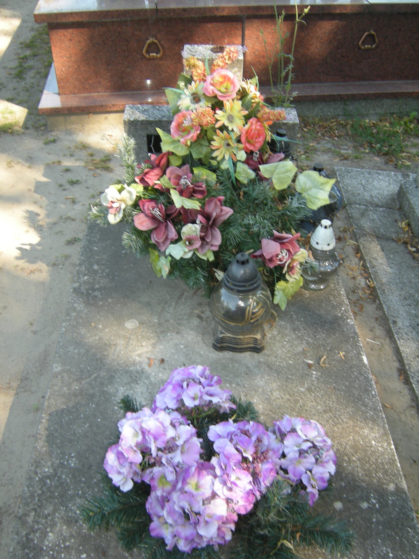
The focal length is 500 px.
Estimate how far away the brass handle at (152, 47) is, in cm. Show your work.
Edge pixels: (151, 36), (151, 59)
Real size ≈ 11.9 cm
Apparent size = 59 − 36 = 23 px
Depth = focal length × real size ÷ apparent size = 500 × 11.9 ÷ 23 = 258.7 cm
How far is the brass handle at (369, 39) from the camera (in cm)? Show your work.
Edge pixels: (370, 29), (370, 49)
Real size ≈ 11.0 cm
Apparent size = 49 − 29 = 20 px
Depth = focal length × real size ÷ apparent size = 500 × 11.0 ÷ 20 = 275.0 cm
